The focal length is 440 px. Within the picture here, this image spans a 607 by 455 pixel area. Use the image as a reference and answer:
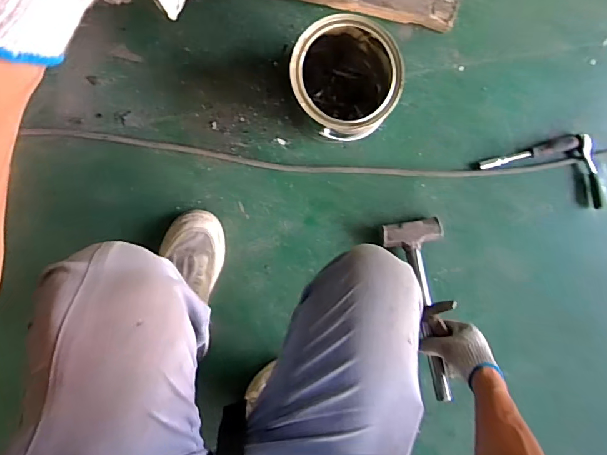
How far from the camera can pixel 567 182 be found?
809 mm

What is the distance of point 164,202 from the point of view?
2.532 feet

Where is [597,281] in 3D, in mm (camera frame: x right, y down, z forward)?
(582, 107, 848)

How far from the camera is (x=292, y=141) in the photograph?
780 millimetres

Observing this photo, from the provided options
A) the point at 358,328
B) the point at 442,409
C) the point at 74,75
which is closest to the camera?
the point at 358,328

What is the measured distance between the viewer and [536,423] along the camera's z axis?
2.946 ft

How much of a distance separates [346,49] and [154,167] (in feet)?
1.265

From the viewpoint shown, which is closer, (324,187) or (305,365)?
(305,365)

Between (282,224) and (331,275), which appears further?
(282,224)

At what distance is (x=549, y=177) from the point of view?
803 millimetres

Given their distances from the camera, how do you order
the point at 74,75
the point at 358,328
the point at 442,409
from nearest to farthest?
the point at 358,328 < the point at 74,75 < the point at 442,409

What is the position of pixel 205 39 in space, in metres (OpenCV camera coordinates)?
(-0.168, -0.322, 0.759)

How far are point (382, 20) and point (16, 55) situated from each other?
734 millimetres

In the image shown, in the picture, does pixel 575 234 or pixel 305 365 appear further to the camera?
pixel 575 234

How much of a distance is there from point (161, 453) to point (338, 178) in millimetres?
516

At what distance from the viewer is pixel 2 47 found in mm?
157

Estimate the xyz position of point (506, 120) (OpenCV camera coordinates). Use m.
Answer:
(0.385, -0.202, 0.816)

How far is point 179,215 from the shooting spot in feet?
2.510

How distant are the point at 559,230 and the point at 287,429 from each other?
0.645 metres

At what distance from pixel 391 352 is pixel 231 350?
382 mm

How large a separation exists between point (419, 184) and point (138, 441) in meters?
0.610

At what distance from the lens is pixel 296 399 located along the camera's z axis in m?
0.506

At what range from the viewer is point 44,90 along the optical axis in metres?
0.731
